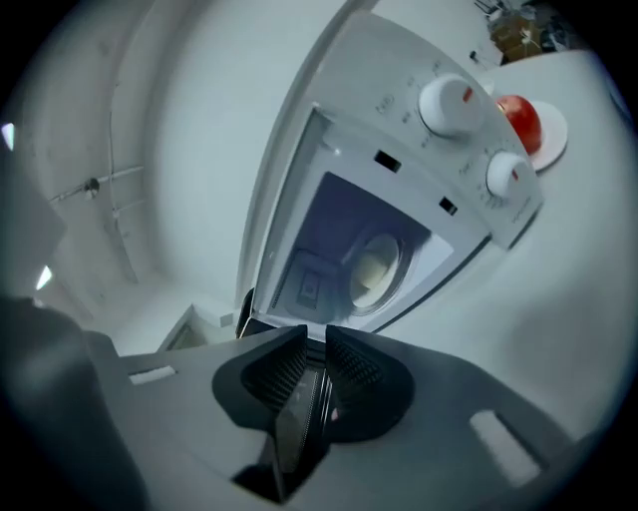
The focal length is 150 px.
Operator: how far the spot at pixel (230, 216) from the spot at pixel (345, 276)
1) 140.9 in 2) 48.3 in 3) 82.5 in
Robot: 2) 48.3 in
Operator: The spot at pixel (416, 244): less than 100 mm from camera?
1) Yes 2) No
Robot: 2) No
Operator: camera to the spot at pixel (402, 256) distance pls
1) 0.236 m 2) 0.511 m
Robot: 1) 0.236 m
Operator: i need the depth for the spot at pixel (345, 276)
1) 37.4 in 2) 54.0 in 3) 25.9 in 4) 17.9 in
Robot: 4) 17.9 in
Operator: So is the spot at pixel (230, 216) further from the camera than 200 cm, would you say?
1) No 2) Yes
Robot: 1) No
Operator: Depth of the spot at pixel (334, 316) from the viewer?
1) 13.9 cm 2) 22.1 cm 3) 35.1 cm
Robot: 3) 35.1 cm
